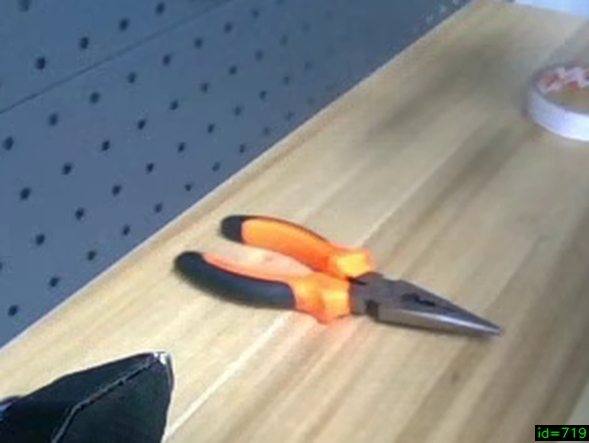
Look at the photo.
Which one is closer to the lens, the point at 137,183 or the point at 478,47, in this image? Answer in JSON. {"result": "point at 137,183"}
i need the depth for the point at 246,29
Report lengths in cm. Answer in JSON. {"result_cm": 44.9}
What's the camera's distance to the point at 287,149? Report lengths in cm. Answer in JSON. {"result_cm": 50.2}
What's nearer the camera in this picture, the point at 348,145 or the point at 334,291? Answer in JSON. {"result": "point at 334,291"}
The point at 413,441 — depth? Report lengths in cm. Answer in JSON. {"result_cm": 30.9}
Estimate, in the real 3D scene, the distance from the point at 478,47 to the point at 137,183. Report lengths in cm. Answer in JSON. {"result_cm": 32.2}
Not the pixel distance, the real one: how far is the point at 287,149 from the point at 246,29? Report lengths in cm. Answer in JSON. {"result_cm": 8.3}
